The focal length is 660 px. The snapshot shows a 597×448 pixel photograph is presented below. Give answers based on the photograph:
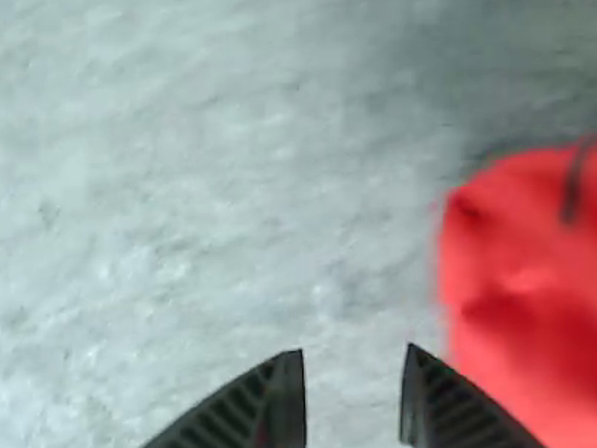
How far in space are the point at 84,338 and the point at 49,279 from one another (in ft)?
0.074

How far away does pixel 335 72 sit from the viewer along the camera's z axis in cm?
19.3

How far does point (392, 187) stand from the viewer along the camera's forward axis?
0.640 ft

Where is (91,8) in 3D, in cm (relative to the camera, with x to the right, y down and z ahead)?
(-6.1, -6.4, 20.6)

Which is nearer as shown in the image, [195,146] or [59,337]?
[195,146]

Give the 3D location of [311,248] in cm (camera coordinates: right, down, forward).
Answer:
(0.4, 0.8, 20.4)

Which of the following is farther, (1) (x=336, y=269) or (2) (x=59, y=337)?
(2) (x=59, y=337)

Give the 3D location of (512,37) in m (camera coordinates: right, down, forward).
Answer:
(0.058, -0.051, 0.180)

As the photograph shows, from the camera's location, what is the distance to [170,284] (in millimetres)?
216

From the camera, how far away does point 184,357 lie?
22.0 centimetres

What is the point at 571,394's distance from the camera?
0.549 ft

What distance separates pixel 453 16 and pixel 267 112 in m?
0.059

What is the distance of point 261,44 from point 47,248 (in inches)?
3.85

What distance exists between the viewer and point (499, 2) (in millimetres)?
179

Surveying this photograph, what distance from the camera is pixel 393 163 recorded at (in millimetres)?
194

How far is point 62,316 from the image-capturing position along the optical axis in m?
0.227

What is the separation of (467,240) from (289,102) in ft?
0.216

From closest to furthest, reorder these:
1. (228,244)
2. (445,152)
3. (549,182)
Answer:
(549,182) → (445,152) → (228,244)

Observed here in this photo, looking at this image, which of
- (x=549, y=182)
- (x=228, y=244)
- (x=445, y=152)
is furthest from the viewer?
(x=228, y=244)

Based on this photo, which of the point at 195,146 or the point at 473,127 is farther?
the point at 195,146

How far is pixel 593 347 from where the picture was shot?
0.168m

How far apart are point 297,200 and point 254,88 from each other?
0.035 meters
